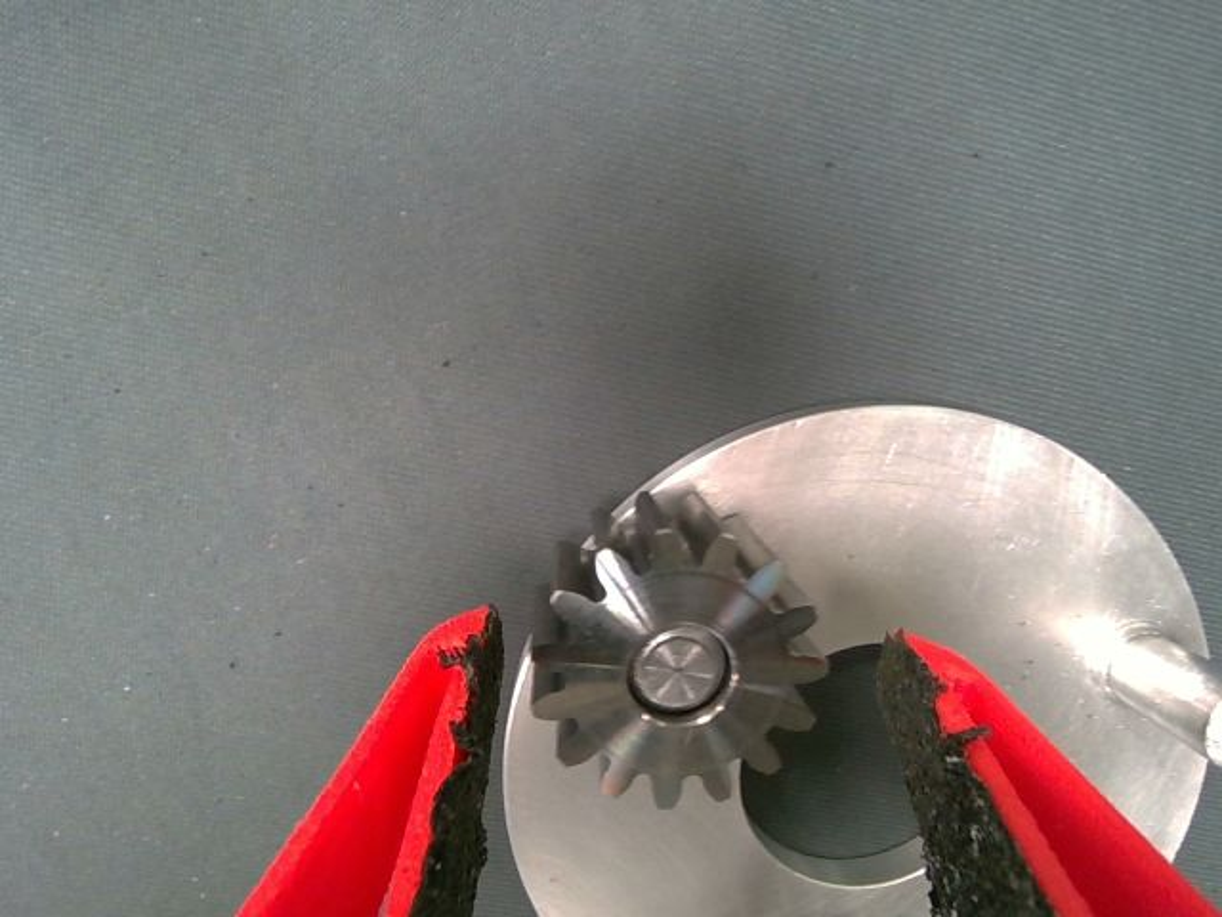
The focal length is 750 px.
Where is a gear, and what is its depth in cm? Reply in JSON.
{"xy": [669, 677], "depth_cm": 9.3}
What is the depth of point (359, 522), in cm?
12.8
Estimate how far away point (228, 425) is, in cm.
12.4
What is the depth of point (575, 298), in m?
0.126
